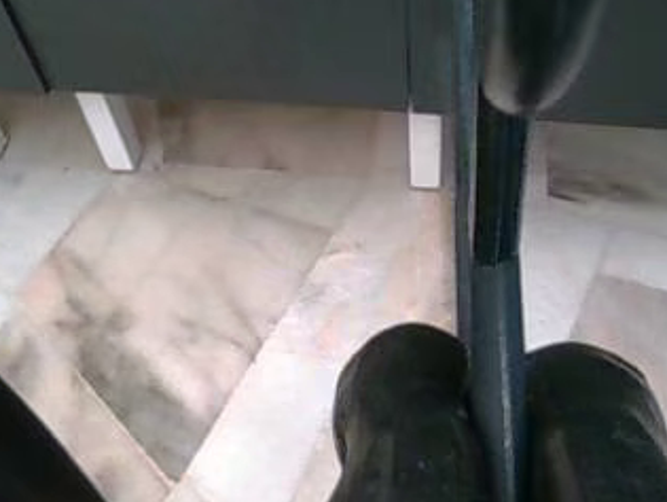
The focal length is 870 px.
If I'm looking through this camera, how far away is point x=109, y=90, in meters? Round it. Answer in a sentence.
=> In camera coordinates, point x=109, y=90 has a depth of 0.91 m.
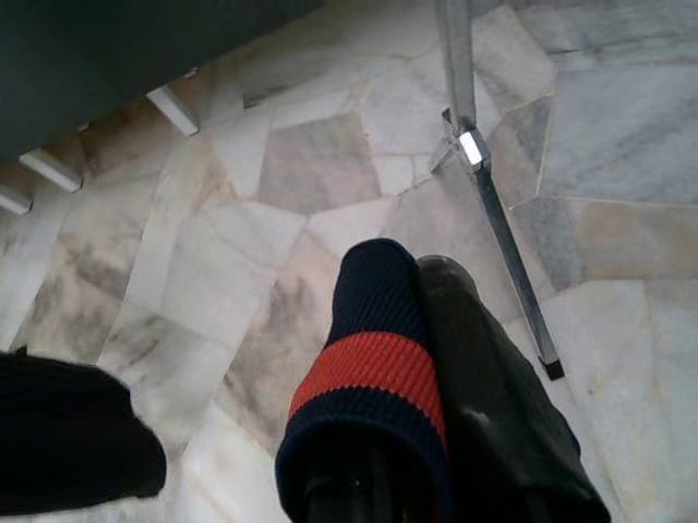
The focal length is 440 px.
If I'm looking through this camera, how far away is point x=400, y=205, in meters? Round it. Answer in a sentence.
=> In camera coordinates, point x=400, y=205 has a depth of 0.86 m.
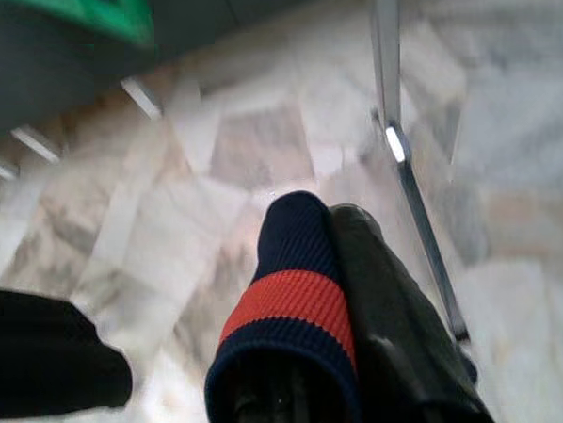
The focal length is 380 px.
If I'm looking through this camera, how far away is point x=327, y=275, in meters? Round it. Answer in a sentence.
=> In camera coordinates, point x=327, y=275 has a depth of 0.06 m.
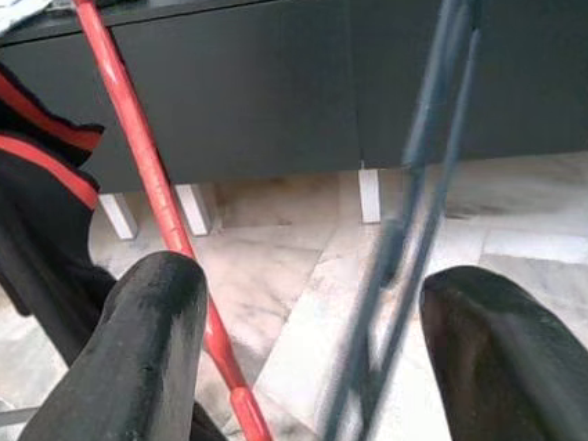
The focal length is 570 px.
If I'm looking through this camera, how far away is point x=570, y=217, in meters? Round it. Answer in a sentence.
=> In camera coordinates, point x=570, y=217 has a depth of 1.13 m.
